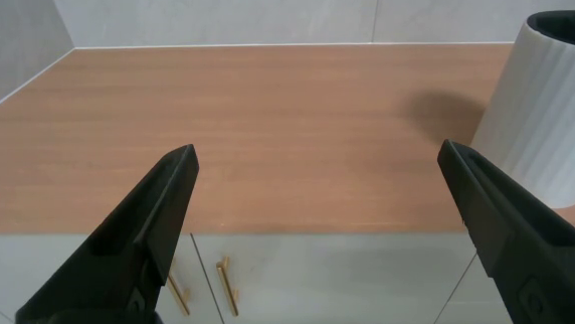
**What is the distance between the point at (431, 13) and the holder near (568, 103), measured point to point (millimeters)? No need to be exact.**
583 mm

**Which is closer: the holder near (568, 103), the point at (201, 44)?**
the holder near (568, 103)

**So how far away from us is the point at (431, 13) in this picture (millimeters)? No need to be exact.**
826 mm

